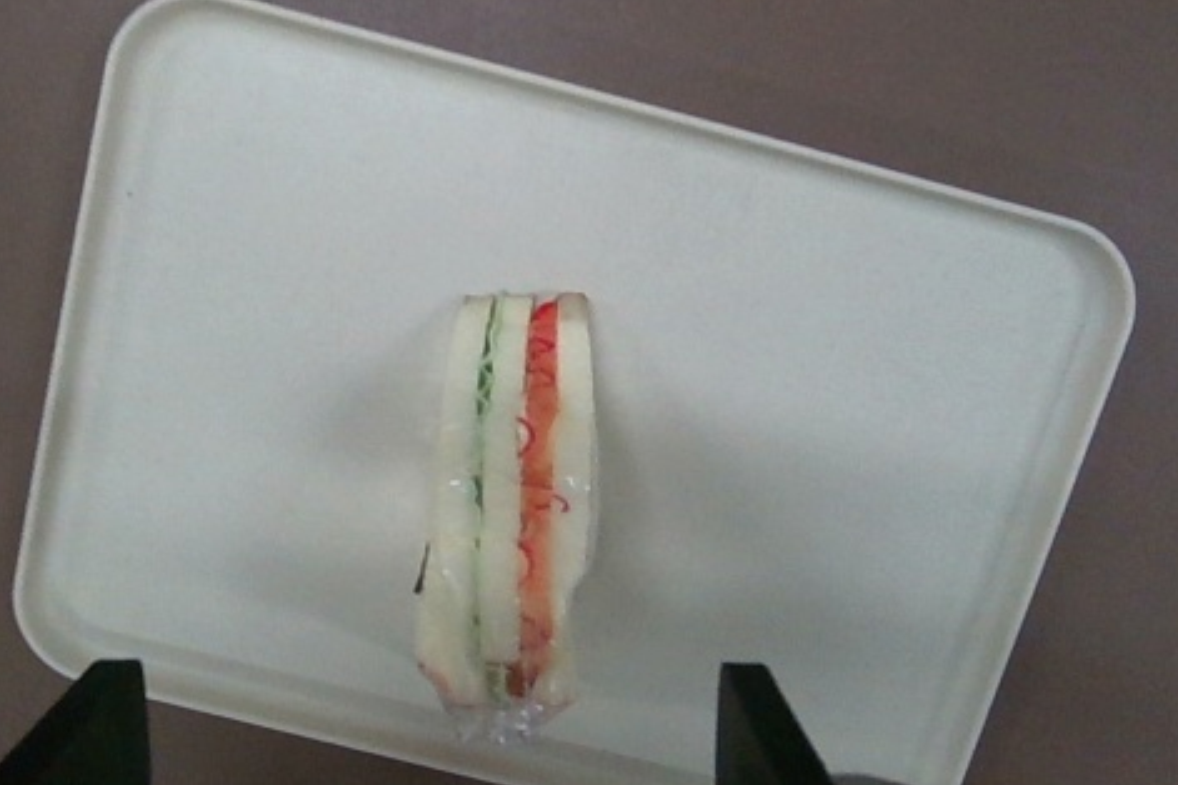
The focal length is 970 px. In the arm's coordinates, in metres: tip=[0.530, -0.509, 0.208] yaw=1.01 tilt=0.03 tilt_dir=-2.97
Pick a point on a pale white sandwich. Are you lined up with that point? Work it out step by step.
Pale white sandwich: pixel (511, 503)
Going straight down, the gripper lands at: (481, 454)
Error right in the picture ≈ 0.010 m
Error up in the picture ≈ -0.014 m
Picture right, in the arm's axes = (cos(yaw), sin(yaw)) = (cos(1.01), sin(1.01)) = (0.532, 0.847)
Picture up, in the arm's axes = (-sin(yaw), cos(yaw)) = (-0.847, 0.532)
Move = error right * picture right + error up * picture up = 0.010 * (0.532, 0.847) + (-0.014) * (-0.847, 0.532) = (0.017, 0.001) m
New position = tip + move = (0.530, -0.509) + (0.017, 0.001) = (0.547, -0.508) m
Length of the move = sqrt(0.017^2 + 0.001^2) = 0.017 m
Lined up (within 0.02 m)? 0.017 < 0.02, so yes
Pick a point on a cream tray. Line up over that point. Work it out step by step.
Cream tray: pixel (831, 403)
Going straight down, the gripper lands at: (481, 454)
Error right in the picture ≈ 0.129 m
Error up in the picture ≈ 0.007 m
Picture right, in the arm's axes = (cos(yaw), sin(yaw)) = (cos(1.01), sin(1.01)) = (0.532, 0.847)
Picture up, in the arm's axes = (-sin(yaw), cos(yaw)) = (-0.847, 0.532)
Move = error right * picture right + error up * picture up = 0.129 * (0.532, 0.847) + 0.007 * (-0.847, 0.532) = (0.063, 0.113) m
New position = tip + move = (0.530, -0.509) + (0.063, 0.113) = (0.593, -0.396) m
Length of the move = sqrt(0.063^2 + 0.113^2) = 0.129 m
Lined up before moving (within 0.02 m)? 0.129 >= 0.02, so no
